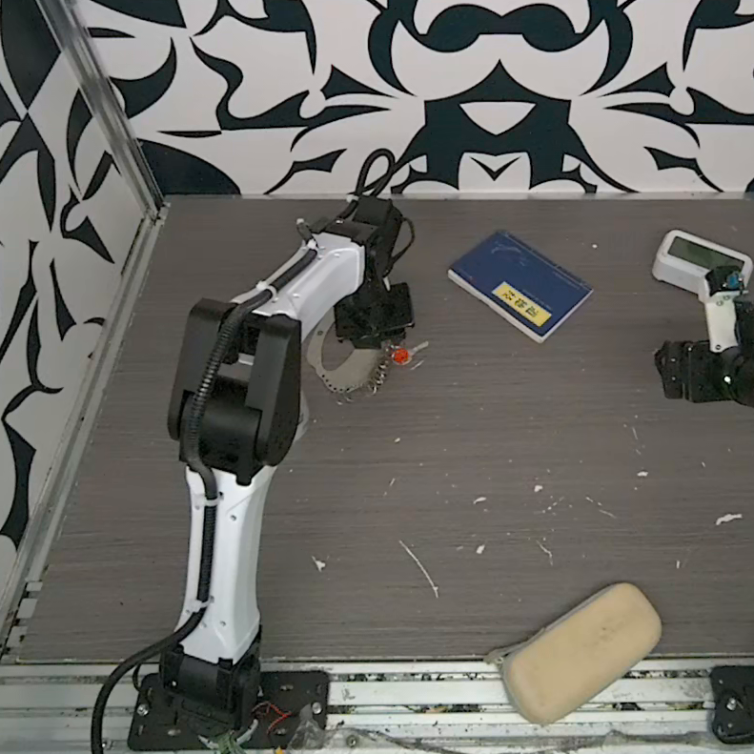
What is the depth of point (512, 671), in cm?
74.9
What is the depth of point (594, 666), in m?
0.754
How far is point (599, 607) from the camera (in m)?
0.788
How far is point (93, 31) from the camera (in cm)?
101.8
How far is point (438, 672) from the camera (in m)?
0.786
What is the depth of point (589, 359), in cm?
105.8
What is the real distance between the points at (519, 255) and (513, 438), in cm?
30.9
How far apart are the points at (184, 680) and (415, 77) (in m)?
0.820
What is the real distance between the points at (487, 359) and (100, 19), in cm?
72.1
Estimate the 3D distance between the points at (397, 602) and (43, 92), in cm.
79.7
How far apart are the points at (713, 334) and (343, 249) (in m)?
0.408
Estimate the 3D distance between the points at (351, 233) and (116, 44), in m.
0.541
